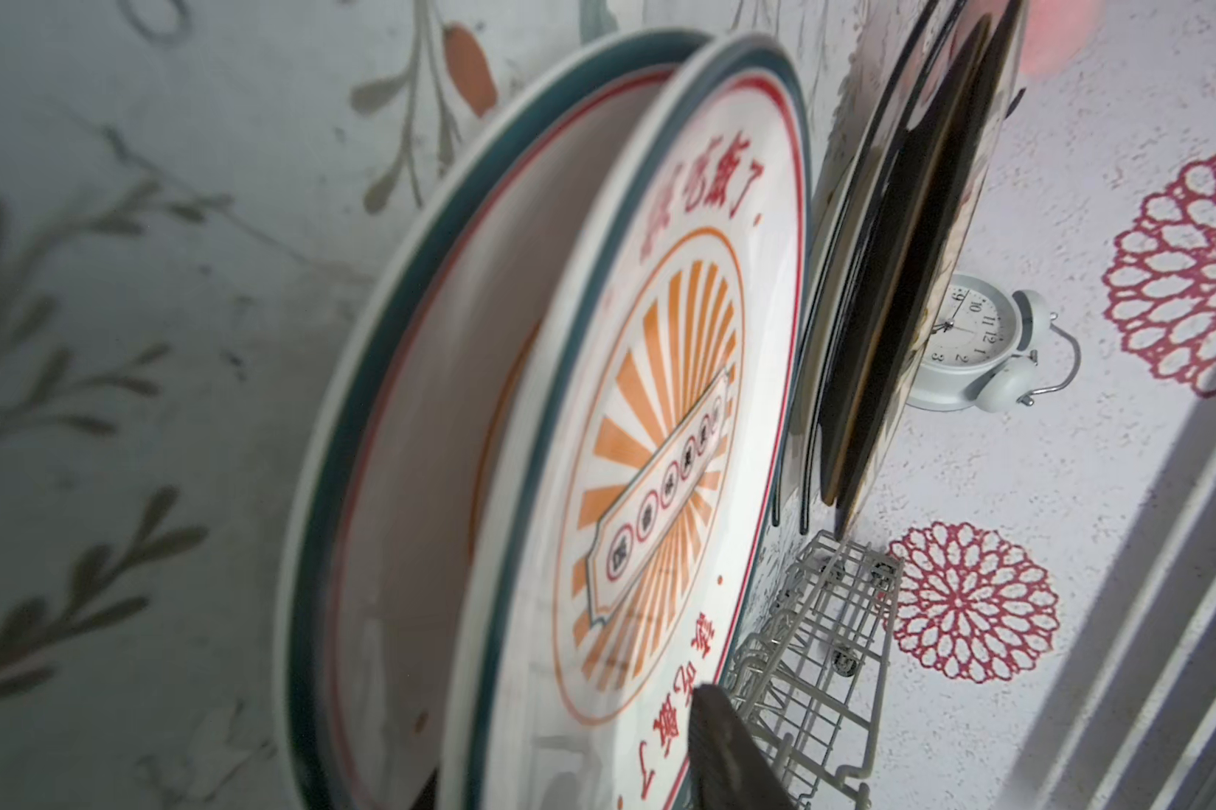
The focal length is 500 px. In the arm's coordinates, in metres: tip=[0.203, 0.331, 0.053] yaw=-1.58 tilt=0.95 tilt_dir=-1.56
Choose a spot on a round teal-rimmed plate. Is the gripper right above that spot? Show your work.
Round teal-rimmed plate: at (628, 495)
Going straight down, the gripper lands at: (552, 679)
Offset right in the image: about 0.029 m
Offset up in the image: about 0.025 m
Image right, in the arm's axes = (cos(yaw), sin(yaw)) = (cos(-1.58), sin(-1.58)) = (-0.009, -1.000)
Image up, in the arm's axes = (-sin(yaw), cos(yaw)) = (1.000, -0.009)
Move = offset right * image right + offset up * image up = 0.029 * (-0.009, -1.000) + 0.025 * (1.000, -0.009) = (0.025, -0.029) m
Goal = tip + move = (0.203, 0.331) + (0.025, -0.029) = (0.228, 0.302) m
Length of the move = sqrt(0.025^2 + (-0.029)^2) = 0.038 m
Lined up (within 0.02 m)? 0.038 >= 0.02, so no
